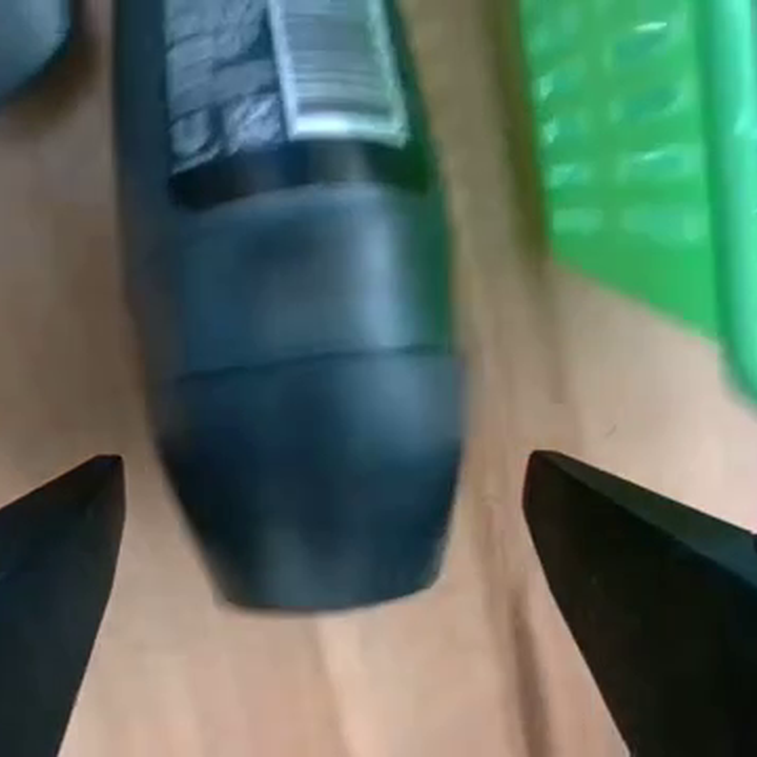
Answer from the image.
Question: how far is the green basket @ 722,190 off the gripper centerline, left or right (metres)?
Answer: My estimate is 0.033 m to the right.

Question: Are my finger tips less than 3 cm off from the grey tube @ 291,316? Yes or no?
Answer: No.

